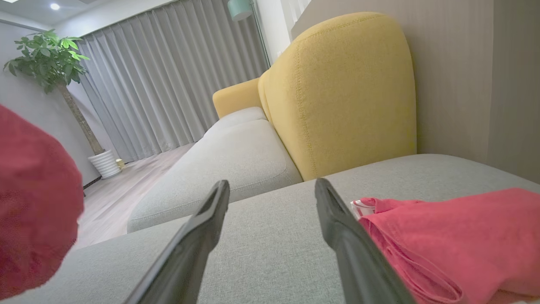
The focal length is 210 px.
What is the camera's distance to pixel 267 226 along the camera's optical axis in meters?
0.312

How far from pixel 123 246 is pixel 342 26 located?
2.104 feet

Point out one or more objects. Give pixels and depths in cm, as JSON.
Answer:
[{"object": "yellow backrest", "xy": [346, 91], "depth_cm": 49.2}]

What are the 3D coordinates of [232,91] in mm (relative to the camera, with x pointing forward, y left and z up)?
(2773, 478, 770)

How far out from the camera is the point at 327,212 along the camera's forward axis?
3.27 inches

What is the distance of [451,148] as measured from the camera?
1.555 ft

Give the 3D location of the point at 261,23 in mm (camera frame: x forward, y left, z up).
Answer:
(2994, 118, 1733)

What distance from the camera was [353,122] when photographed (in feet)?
1.684

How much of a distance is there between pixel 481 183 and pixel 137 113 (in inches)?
164.88

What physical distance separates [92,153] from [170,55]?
1882mm

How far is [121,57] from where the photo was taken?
10.964 ft

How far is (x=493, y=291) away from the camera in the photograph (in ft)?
0.418

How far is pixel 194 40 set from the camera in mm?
3381

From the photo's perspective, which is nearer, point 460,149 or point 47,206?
point 47,206

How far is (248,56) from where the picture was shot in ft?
11.517

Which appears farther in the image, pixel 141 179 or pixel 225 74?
pixel 225 74

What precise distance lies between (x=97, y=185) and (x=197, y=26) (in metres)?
2.726

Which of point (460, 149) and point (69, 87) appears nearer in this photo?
point (460, 149)
